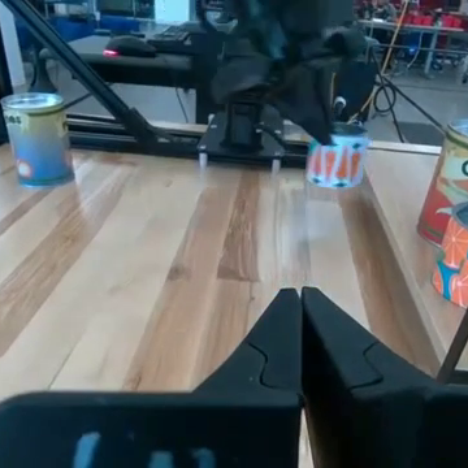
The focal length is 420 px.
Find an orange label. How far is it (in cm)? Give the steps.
Position in the image: (338, 161)
Endpoints: (308, 165), (360, 165)
Apparent size = 360 - 308 = 52 px
True size: about 6.0 cm
Depth = focal length * true size / apparent size = 420 * 6.0 / 52 = 48.5 cm
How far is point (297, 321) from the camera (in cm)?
8.3
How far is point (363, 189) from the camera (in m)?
0.599
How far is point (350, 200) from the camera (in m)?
0.563
